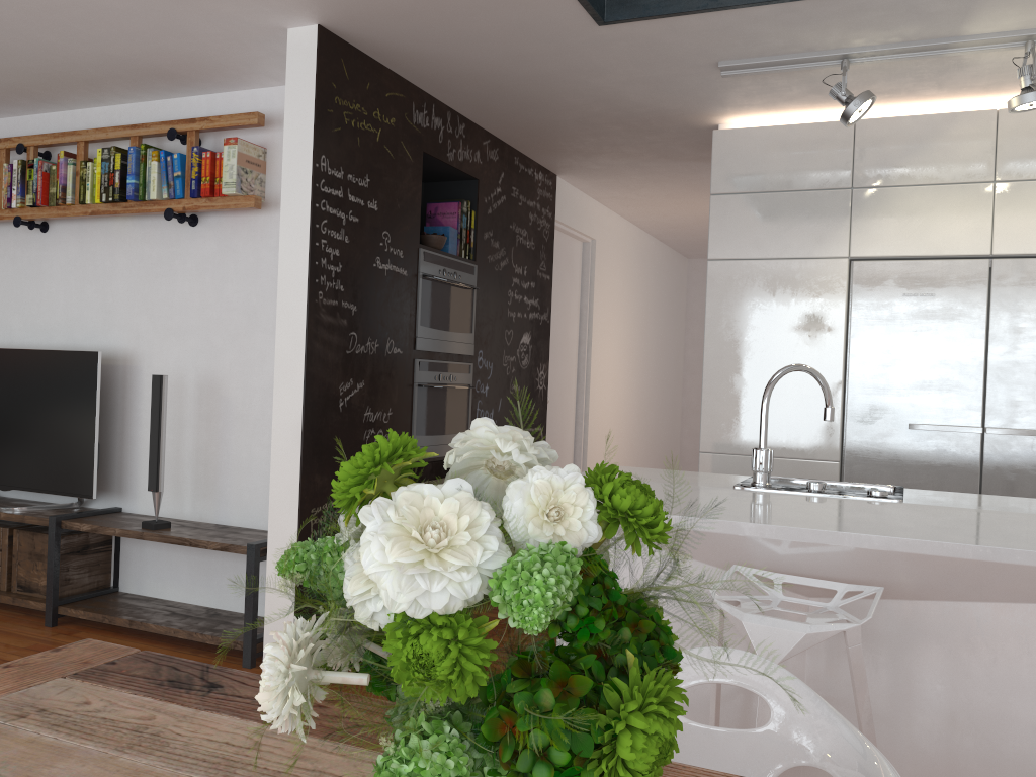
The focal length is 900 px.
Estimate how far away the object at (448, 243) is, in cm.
443.7
